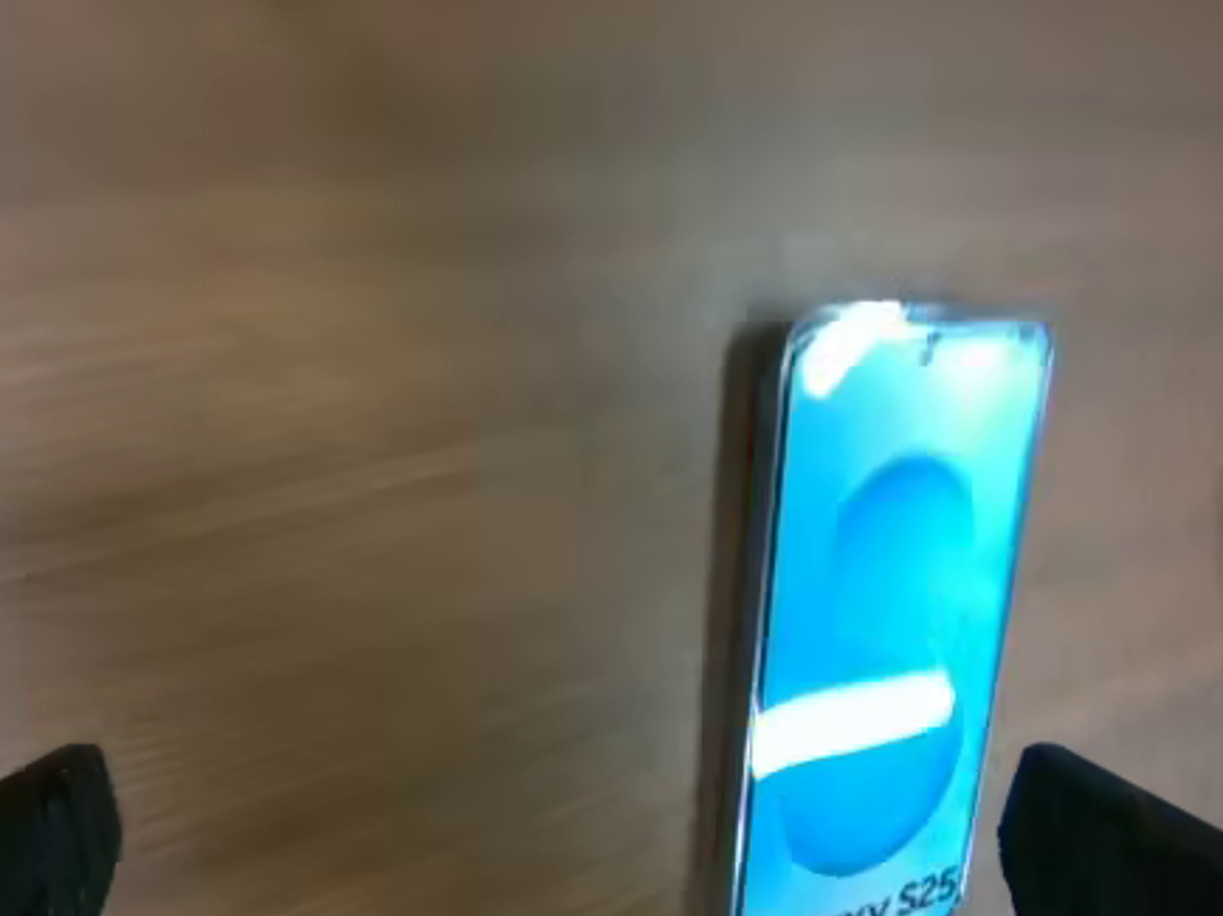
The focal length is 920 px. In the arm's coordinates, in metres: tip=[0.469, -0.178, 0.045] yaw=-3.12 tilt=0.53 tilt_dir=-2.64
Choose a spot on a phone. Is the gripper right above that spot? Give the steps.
Phone: at (908, 384)
Going straight down, the gripper lands at: (397, 613)
Offset right in the image: about 0.098 m
Offset up in the image: about 0.033 m
Image right, in the arm's axes = (cos(yaw), sin(yaw)) = (cos(-3.12), sin(-3.12)) = (-1.000, -0.022)
Image up, in the arm's axes = (-sin(yaw), cos(yaw)) = (0.022, -1.000)
Move = offset right * image right + offset up * image up = 0.098 * (-1.000, -0.022) + 0.033 * (0.022, -1.000) = (-0.097, -0.035) m
Goal = tip + move = (0.469, -0.178) + (-0.097, -0.035) = (0.372, -0.213) m
Length of the move = sqrt((-0.097)^2 + (-0.035)^2) = 0.103 m
Lined up (within 0.02 m)? 0.103 >= 0.02, so no
